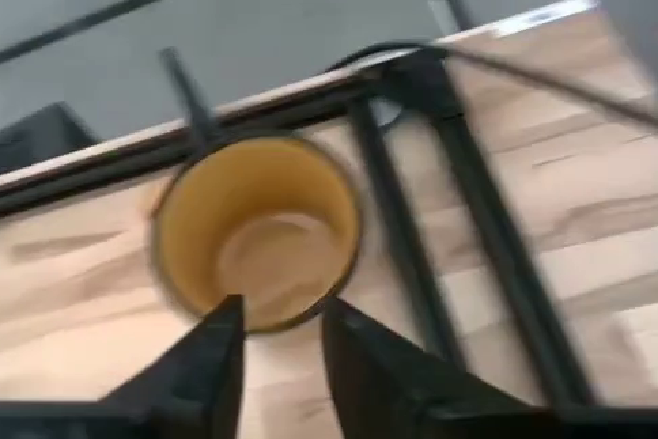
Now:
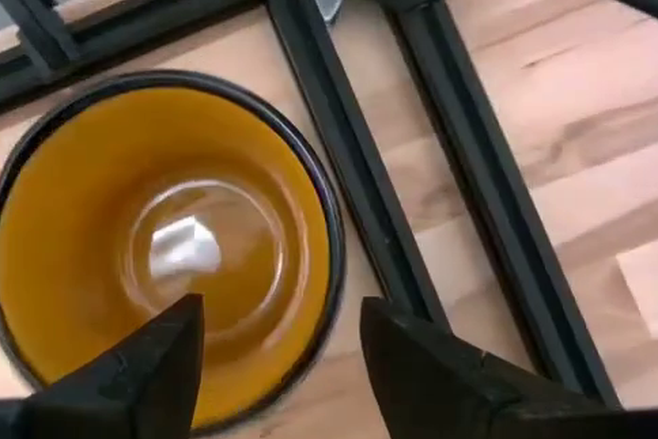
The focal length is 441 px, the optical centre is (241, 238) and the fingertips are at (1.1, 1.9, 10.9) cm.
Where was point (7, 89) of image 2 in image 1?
[170, 152]
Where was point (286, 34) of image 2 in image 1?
[356, 131]
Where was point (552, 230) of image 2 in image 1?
[560, 285]
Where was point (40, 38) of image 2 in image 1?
[198, 123]
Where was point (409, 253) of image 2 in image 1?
[436, 282]
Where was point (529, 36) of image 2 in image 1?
[539, 145]
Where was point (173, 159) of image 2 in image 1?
[267, 198]
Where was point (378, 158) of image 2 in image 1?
[416, 213]
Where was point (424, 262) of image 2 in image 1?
[449, 297]
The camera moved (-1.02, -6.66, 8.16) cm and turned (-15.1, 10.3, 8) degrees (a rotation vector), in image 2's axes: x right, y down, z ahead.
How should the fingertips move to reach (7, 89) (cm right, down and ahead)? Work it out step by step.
In image 1: (170, 152)
Lens distortion: small
Without the rotation = (170, 152) rotated by (15.1, -10.3, -8) degrees = (52, 32)
Shift in y = 32 - 89 = -57 px
Pixels from centre = 32 - 238 = -206 px
Depth = (focal length × move down - pixels from centre × move ahead) / shift = (441 × (-6.66) - (-206) × 8.16) / (-57) = (-2937.06 - (-1680.96)) / (-57) = -1256.1 / (-57) = 22.0 cm
Right of the camera ≈ -11.7 cm
Down from the camera ≈ -7.6 cm
Offset = (right, down, depth) - fingertips = (-11.7, -7.6, 22.0) - (1.1, 1.9, 10.9) = (-12.8, -9.5, 11.1) cm
Between the fingers? no
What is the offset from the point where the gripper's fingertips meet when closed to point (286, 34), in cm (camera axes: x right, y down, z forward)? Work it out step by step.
In image 1: (356, 131)
Lens distortion: small
Without the rotation = (356, 131) rotated by (15.1, -10.3, -8) degrees = (256, -10)
Shift in y = -10 - 34 = -44 px
Pixels from centre = -10 - 238 = -248 px
Depth = (focal length × move down - pixels from centre × move ahead) / shift = (441 × (-6.66) - (-248) × 8.16) / (-44) = (-2937.06 - (-2023.68)) / (-44) = -913.38 / (-44) = 20.8 cm
Right of the camera = (x - centre x) × depth / focal length = (286 - 241) × 20.8 / 441 = 2.1 cm
Down from the camera = (y - centre y) × depth / focal length = (34 - 238) × 20.8 / 441 = -9.6 cm
Offset = (right, down, depth) - fingertips = (2.1, -9.6, 20.8) - (1.1, 1.9, 10.9) = (1.0, -11.5, 9.9) cm
Between the fingers? no
